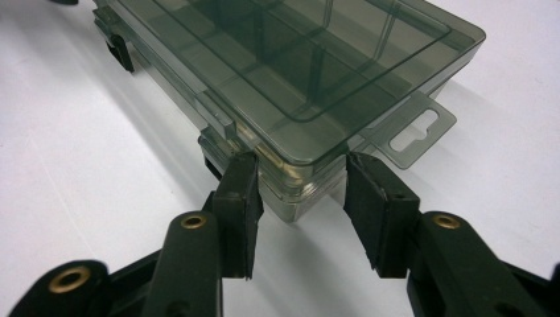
Can you tell how far the point at 515,13 is from the camera? No need to be exact. 0.23 metres
Which is more close to camera, the point at 49,20 or the point at 338,226? the point at 338,226
the depth at the point at 143,185? No need to be exact. 0.15 metres
Who is nearer to the camera, the point at 544,258 or the point at 518,61? the point at 544,258
For this image, determine the depth of the point at 387,36. No need to be exact. 0.18 metres
I'm wondering how far the point at 143,185 is from the point at 518,61. No need to be exact. 0.26 metres
